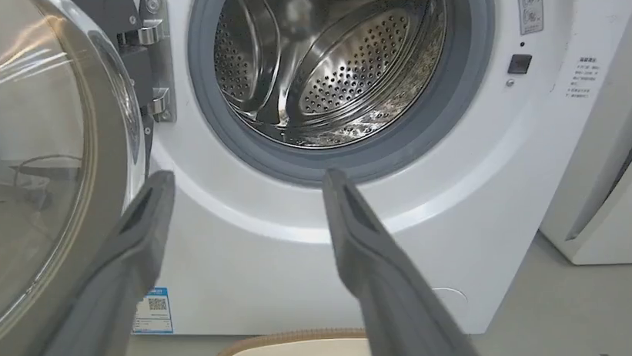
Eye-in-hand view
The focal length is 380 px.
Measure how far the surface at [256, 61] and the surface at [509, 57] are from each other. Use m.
about 0.476 m
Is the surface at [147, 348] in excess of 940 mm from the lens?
nope
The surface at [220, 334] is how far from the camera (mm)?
about 614 mm
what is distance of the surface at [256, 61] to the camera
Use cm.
about 76.6 cm
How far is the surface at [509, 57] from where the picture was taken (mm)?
about 451 mm
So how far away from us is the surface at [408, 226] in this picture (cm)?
about 53.9 cm
